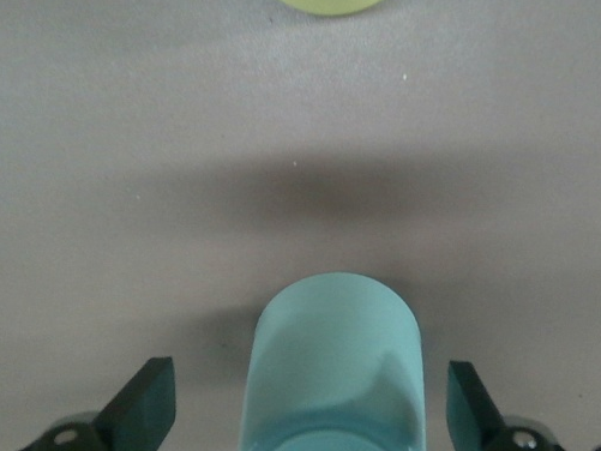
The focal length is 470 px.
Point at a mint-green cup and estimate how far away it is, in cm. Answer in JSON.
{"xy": [334, 416], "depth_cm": 12.5}
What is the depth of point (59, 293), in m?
0.206
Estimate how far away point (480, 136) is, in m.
0.190
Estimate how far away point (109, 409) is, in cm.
11.8
